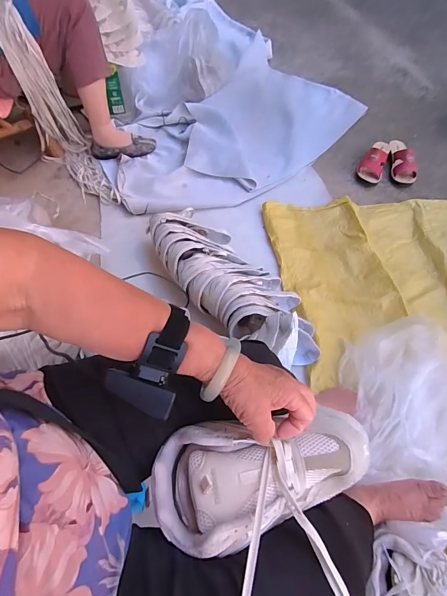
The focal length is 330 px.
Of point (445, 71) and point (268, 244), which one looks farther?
point (445, 71)

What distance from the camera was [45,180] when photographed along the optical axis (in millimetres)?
1147

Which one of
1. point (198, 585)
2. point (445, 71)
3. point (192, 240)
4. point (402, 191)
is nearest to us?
point (198, 585)

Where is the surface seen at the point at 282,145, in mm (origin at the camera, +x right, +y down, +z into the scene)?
(200, -522, 1110)

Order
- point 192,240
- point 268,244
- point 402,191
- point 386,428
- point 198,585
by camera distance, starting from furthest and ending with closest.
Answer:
point 402,191 > point 268,244 > point 192,240 > point 386,428 > point 198,585

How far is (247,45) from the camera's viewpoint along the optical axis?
5.156 ft

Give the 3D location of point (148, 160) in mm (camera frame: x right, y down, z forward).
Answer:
(-272, -500, 1182)

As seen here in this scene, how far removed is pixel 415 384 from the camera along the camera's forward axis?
694mm

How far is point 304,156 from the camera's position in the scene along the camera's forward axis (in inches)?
49.02

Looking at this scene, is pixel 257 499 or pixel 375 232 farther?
pixel 375 232

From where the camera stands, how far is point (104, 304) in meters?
0.263

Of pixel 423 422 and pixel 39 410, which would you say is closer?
pixel 39 410

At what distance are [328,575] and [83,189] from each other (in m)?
1.171

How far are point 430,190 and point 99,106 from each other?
1179mm

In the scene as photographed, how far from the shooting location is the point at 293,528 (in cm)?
34.4

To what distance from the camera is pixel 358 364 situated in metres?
0.718

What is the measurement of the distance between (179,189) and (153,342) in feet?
3.085

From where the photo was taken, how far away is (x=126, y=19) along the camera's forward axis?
1.031 m

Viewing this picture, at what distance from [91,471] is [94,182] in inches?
40.26

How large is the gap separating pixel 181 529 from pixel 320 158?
1.216 metres

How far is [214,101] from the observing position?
129.4 centimetres

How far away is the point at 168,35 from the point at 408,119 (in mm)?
1061

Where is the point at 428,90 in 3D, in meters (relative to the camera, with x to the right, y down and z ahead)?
(0.950, -0.961, 1.509)
